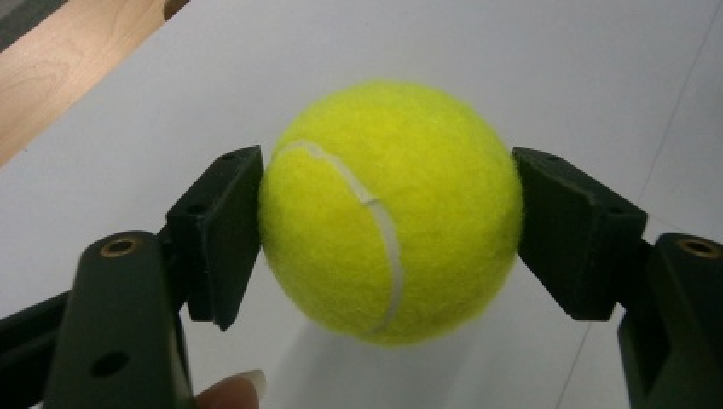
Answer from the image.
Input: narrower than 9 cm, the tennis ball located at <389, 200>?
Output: yes
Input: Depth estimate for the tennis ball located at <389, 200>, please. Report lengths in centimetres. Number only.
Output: 8.0
